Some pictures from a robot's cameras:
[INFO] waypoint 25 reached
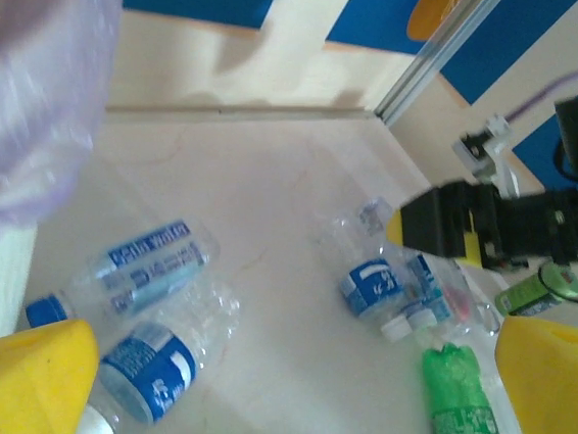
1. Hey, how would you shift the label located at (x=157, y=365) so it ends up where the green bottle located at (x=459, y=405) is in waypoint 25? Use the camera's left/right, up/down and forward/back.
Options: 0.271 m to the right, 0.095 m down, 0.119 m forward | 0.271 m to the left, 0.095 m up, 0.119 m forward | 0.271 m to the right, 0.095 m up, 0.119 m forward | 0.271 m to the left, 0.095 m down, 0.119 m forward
0.271 m to the right, 0.095 m down, 0.119 m forward
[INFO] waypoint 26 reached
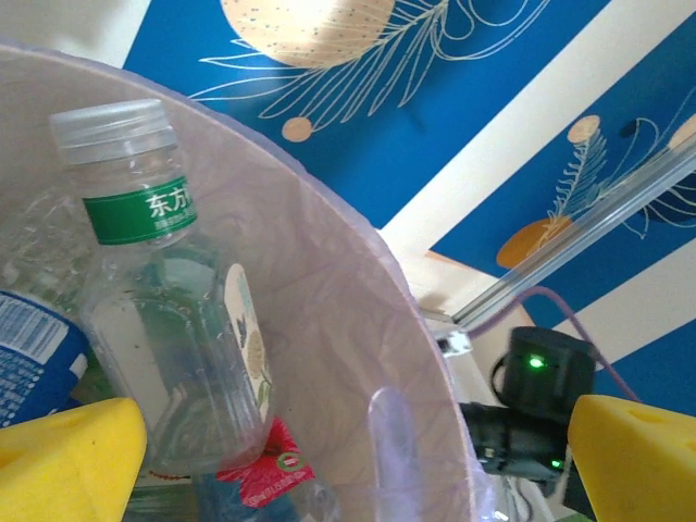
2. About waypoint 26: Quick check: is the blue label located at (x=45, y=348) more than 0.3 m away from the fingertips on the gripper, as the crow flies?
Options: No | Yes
No
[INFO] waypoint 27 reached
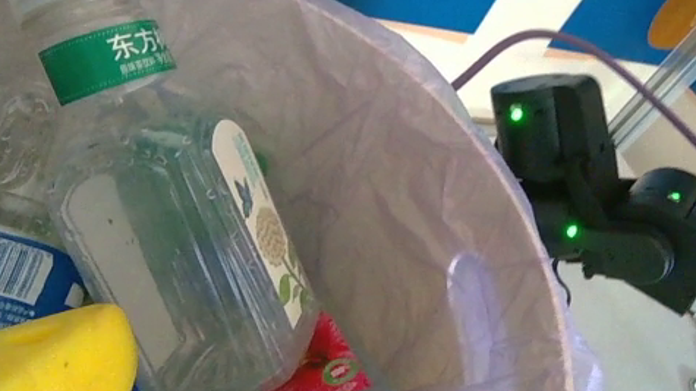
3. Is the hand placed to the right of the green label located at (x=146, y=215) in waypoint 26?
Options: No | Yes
Yes
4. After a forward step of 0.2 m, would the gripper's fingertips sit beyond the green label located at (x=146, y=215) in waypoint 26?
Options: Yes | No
Yes
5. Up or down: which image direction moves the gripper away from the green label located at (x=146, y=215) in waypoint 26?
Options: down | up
down
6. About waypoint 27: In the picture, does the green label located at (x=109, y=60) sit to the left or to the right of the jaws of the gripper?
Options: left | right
left
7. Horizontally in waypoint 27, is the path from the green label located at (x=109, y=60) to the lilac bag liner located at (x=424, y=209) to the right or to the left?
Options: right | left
right
